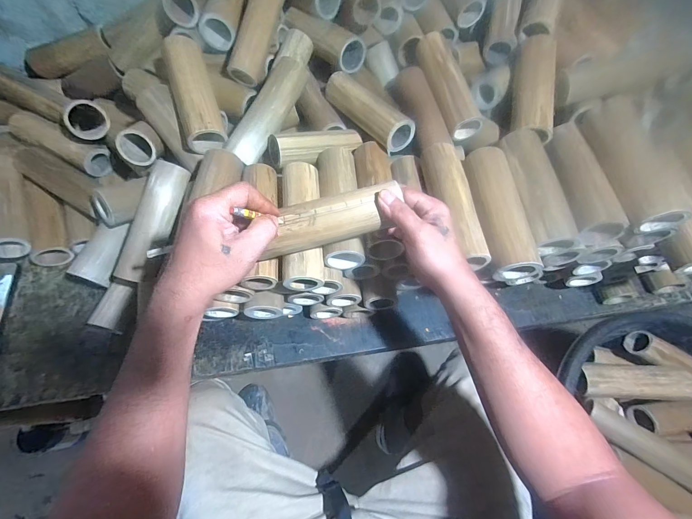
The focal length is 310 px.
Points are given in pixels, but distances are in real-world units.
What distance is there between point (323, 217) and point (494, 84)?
392mm

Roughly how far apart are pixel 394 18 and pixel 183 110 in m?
0.381

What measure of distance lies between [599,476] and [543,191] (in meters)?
0.309

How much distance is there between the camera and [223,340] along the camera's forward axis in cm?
52.4

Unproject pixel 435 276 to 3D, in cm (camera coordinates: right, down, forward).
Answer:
(9.5, 1.8, 33.4)

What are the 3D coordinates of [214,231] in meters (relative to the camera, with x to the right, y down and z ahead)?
(-0.110, -0.023, 0.264)

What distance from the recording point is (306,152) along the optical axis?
0.475 metres

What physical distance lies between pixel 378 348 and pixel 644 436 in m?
0.431

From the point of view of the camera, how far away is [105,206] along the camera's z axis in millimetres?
467

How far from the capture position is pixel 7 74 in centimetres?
66.7

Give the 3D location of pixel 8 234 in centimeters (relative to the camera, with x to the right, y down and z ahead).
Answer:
(-52.4, -3.8, 48.9)

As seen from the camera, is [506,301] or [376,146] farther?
[506,301]

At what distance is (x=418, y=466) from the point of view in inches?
19.81

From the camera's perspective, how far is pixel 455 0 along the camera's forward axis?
0.510 m

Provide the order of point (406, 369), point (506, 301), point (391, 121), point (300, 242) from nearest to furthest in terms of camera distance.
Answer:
point (300, 242), point (391, 121), point (506, 301), point (406, 369)

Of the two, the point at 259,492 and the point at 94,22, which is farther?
the point at 94,22

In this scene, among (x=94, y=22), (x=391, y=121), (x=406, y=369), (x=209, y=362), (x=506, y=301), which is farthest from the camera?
(x=406, y=369)

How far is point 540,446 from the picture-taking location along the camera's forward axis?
30.1 centimetres

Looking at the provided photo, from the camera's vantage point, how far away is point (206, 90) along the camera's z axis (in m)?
0.485

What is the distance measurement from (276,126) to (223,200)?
26.3cm

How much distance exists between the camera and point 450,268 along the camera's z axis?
0.325 metres

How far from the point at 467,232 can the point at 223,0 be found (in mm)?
561

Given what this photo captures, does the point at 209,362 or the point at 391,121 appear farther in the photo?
the point at 209,362
